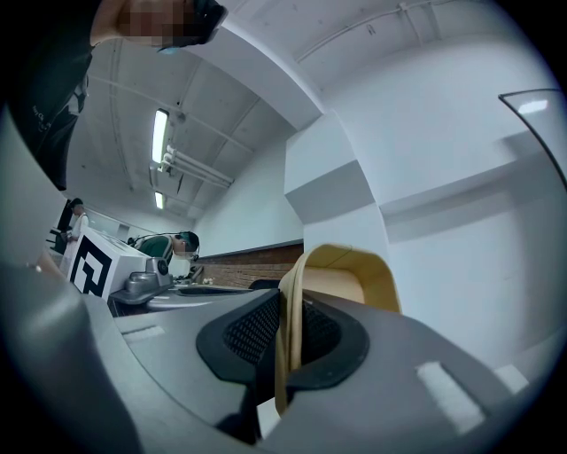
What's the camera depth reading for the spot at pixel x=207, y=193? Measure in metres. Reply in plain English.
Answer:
The camera is 3.14 m from the spot at pixel x=207, y=193.
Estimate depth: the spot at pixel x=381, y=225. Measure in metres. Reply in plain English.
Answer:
The camera is 0.48 m from the spot at pixel x=381, y=225.
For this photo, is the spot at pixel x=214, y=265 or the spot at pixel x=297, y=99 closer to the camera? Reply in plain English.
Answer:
The spot at pixel x=297, y=99, I think.
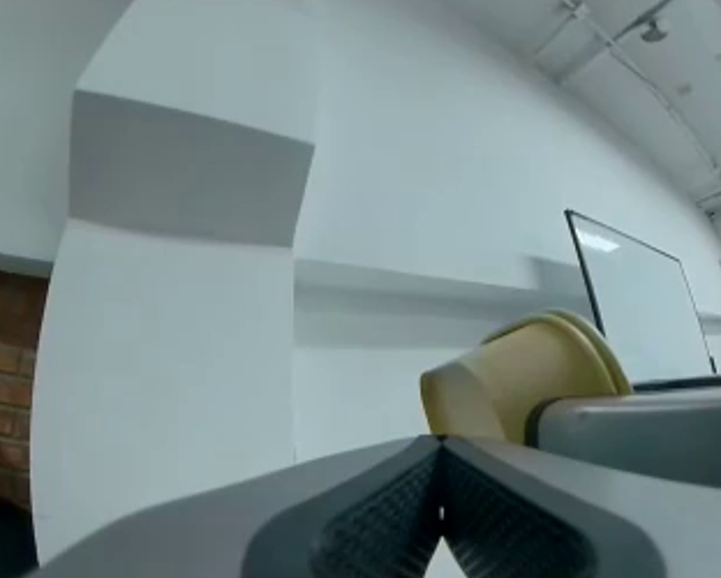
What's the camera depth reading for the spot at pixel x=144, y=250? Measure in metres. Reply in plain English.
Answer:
The camera is 0.56 m from the spot at pixel x=144, y=250.
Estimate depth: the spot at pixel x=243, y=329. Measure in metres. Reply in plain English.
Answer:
The camera is 0.60 m from the spot at pixel x=243, y=329.
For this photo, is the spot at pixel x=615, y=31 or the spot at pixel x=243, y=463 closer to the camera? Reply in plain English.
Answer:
The spot at pixel x=243, y=463, I think.
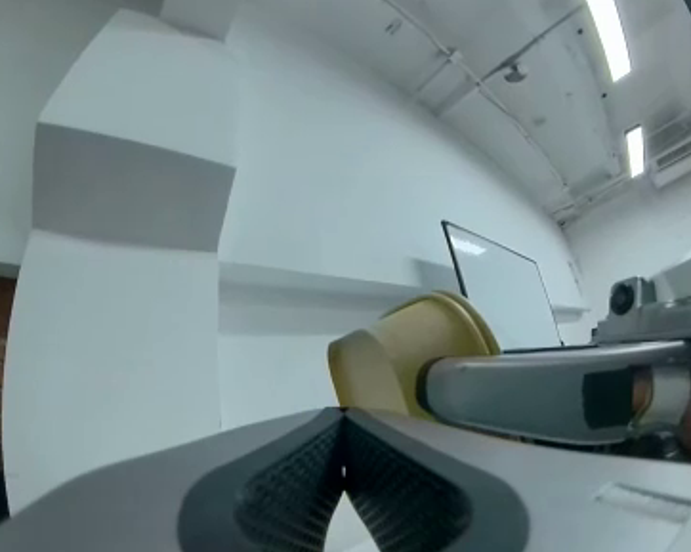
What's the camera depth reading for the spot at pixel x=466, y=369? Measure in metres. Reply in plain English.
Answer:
The camera is 0.10 m from the spot at pixel x=466, y=369.
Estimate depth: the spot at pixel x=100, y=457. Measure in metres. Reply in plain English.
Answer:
The camera is 0.36 m from the spot at pixel x=100, y=457.
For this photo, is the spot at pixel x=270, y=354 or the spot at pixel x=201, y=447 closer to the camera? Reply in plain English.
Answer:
The spot at pixel x=201, y=447, I think.
